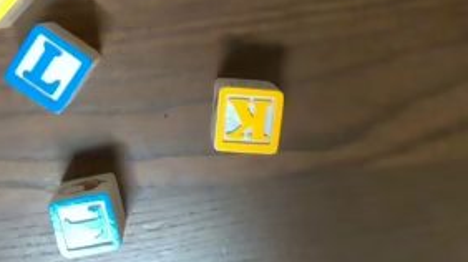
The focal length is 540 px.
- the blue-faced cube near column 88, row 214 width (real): 0.035 metres
